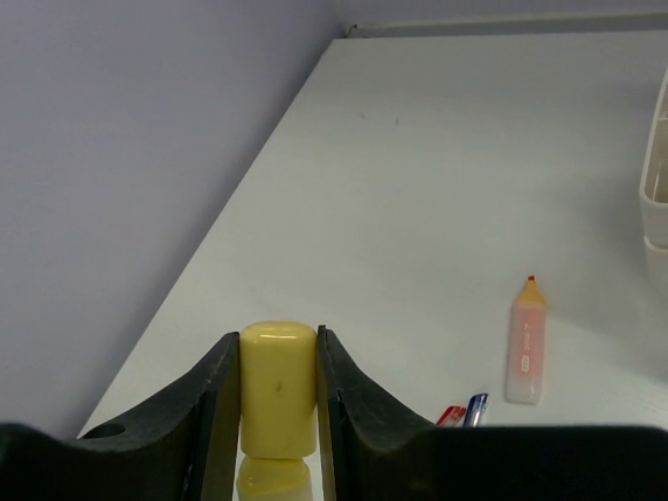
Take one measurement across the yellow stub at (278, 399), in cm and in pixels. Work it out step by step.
Actual span ~ 4.1 cm
Edge pixels: (278, 322), (278, 458)
Span in pixels = 458 - 322 = 136 px
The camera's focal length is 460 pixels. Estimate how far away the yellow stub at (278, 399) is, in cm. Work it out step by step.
Depth = focal length * actual span / span in pixels = 460 * 4.1 / 136 = 13.9 cm
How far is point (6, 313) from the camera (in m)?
0.48
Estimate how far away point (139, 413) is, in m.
0.08
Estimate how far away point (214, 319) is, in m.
0.54
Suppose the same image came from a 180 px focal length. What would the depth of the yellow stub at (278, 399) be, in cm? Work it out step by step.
Depth = focal length * actual span / span in pixels = 180 * 4.1 / 136 = 5.4 cm
